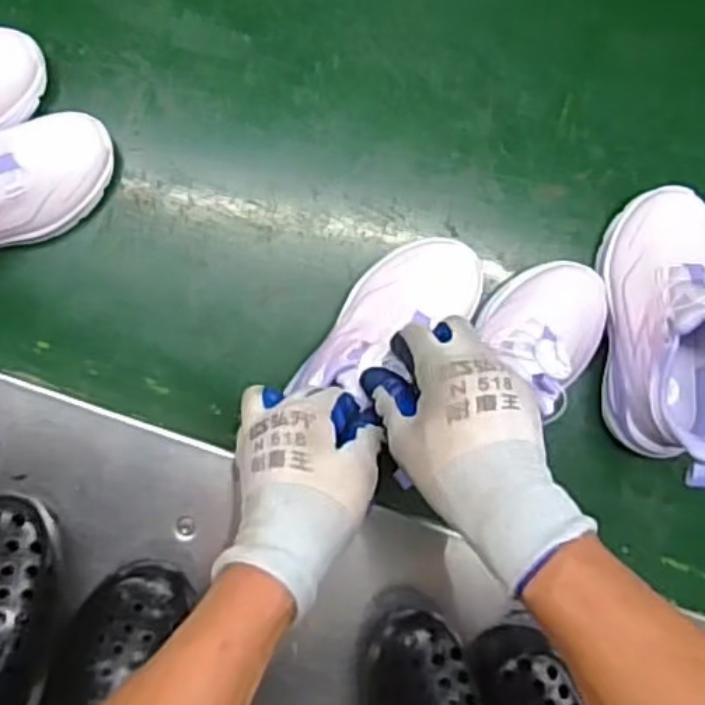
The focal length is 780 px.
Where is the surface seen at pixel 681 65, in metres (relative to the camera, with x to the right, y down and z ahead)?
(0.283, -0.250, 0.660)

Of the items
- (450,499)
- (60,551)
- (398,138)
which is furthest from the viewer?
(398,138)

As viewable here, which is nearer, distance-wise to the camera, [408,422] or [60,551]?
[408,422]

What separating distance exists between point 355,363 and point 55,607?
266 millimetres

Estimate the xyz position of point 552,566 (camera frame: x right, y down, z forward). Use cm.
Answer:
(10.0, 10.4, 42.2)

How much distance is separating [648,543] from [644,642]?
281mm

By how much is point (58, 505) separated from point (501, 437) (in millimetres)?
321

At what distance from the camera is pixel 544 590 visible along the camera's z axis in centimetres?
41.8

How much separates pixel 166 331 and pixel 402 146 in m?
0.244

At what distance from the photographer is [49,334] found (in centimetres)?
59.8

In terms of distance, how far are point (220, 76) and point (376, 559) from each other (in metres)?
0.415

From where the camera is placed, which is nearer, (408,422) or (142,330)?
(408,422)

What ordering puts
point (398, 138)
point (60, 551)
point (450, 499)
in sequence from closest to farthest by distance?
point (450, 499) → point (60, 551) → point (398, 138)

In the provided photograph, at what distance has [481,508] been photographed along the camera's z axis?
44.2cm

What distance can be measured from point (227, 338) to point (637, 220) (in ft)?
1.106

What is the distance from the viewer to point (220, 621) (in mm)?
417

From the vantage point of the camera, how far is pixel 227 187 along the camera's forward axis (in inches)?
24.00

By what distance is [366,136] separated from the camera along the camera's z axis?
625mm

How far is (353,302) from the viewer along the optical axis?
60.4 cm

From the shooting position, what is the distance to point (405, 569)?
0.671 meters

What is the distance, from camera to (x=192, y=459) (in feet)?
1.897

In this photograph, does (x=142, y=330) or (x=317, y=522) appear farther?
(x=142, y=330)

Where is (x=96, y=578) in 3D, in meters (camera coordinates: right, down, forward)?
(-0.181, 0.153, 0.566)
